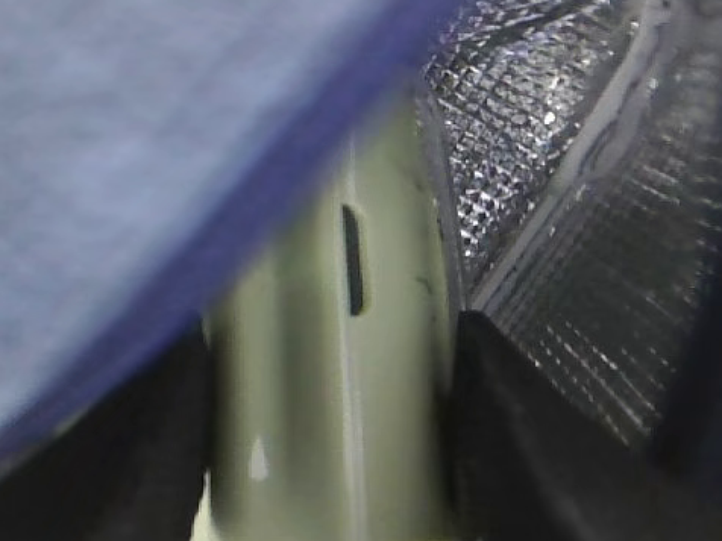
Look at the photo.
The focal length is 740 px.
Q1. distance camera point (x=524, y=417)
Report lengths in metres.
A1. Estimated at 0.088 metres.

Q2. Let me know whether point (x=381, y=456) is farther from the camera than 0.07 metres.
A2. yep

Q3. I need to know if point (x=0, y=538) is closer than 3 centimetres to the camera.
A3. nope

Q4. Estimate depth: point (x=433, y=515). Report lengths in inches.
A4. About 4.0 inches.

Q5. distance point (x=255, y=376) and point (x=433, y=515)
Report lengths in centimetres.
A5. Around 3.0 centimetres.

